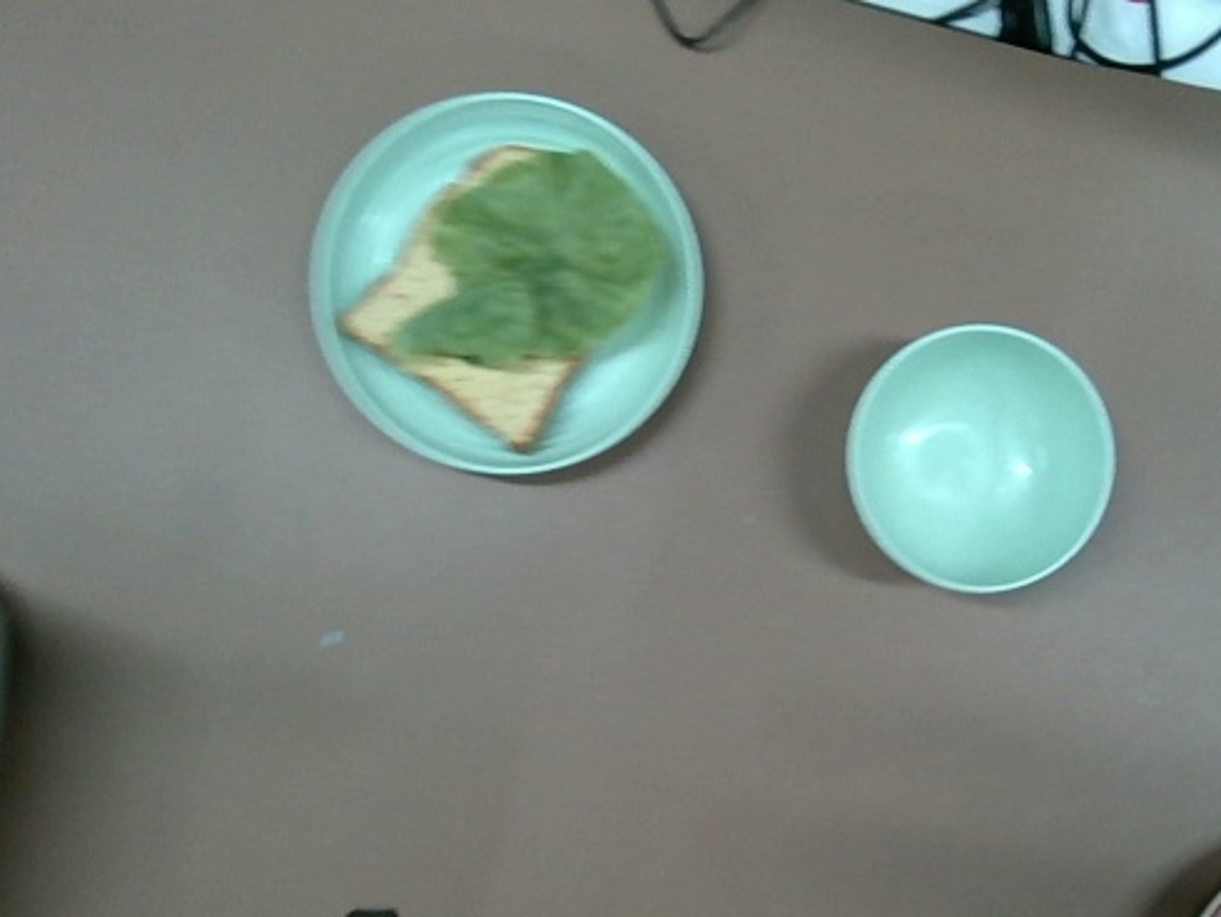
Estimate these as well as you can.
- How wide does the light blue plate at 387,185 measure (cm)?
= 20.5
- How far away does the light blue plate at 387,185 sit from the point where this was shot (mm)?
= 512
